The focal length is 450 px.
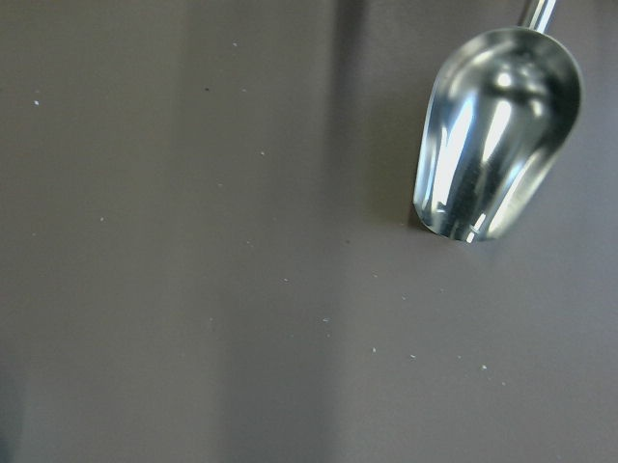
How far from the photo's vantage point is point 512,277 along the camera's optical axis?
1.085ft

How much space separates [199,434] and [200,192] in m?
0.189

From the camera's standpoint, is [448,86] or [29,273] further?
[29,273]

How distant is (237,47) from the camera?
0.363 metres

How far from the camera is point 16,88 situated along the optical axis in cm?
38.0

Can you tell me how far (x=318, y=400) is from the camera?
0.339 metres

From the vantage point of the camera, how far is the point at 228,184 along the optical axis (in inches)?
14.03

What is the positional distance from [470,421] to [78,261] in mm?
330

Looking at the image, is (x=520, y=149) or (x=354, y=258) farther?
(x=354, y=258)

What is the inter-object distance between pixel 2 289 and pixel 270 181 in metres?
0.242

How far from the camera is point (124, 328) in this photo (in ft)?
1.172

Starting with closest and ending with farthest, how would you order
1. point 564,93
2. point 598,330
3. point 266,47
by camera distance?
point 564,93
point 598,330
point 266,47

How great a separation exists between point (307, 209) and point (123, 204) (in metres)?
0.151

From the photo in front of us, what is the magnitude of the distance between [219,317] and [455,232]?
7.50 inches

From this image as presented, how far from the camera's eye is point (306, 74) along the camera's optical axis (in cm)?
35.6

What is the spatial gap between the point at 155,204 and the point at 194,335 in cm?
11.0

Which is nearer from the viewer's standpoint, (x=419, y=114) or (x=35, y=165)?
(x=419, y=114)

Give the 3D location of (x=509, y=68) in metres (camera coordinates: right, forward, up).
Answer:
(0.137, 0.307, 0.111)

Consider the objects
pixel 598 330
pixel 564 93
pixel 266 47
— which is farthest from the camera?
pixel 266 47

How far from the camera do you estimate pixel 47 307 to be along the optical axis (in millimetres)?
365

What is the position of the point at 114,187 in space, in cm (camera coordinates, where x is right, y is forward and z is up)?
(-16.0, 36.6, 3.5)

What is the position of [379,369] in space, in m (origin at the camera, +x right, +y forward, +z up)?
(0.052, 0.336, -0.105)

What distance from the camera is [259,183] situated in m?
0.354
